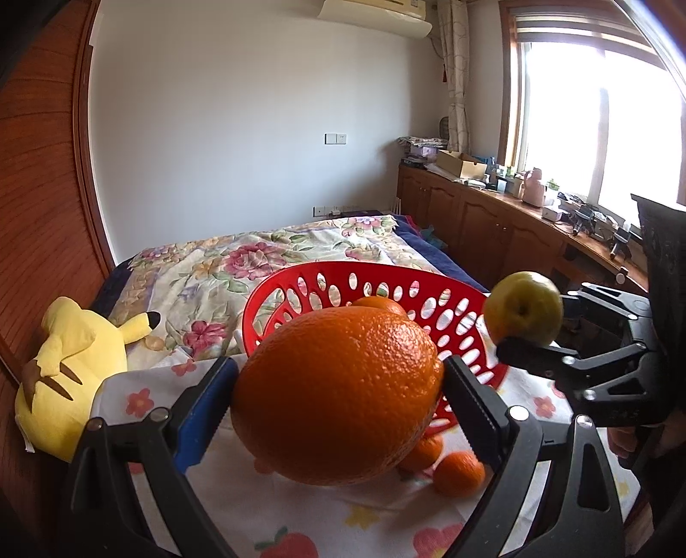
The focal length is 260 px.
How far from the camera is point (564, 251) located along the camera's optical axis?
0.913 meters

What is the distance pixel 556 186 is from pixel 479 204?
1.769 ft

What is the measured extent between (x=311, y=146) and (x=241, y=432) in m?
2.029

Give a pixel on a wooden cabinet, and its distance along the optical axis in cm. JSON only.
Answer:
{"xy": [493, 219], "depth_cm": 132.2}

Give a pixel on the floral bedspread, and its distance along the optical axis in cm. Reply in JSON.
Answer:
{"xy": [266, 253], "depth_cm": 110.2}

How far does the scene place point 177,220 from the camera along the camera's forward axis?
1.699 metres

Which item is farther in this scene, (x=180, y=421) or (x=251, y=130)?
(x=251, y=130)

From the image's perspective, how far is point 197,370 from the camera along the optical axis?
0.278m

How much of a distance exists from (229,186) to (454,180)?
5.216 feet

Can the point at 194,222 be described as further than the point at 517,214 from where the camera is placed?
Yes

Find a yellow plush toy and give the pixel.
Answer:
[69, 374]

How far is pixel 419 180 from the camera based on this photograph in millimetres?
1904

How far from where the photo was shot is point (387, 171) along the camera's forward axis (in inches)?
82.79

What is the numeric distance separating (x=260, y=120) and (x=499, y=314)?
6.404ft

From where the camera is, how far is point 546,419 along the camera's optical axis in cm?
21.5

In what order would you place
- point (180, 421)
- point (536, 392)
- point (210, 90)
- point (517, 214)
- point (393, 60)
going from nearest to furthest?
point (180, 421)
point (536, 392)
point (517, 214)
point (210, 90)
point (393, 60)

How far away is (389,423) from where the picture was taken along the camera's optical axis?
2.93 inches

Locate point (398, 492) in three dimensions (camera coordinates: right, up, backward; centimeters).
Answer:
(5.1, -18.4, -17.5)

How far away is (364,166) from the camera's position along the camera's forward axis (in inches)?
79.44

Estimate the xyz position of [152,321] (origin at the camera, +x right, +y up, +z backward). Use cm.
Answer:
(-52.4, -10.4, -59.1)

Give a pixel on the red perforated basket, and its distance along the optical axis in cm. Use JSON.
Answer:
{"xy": [369, 274], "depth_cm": 33.6}
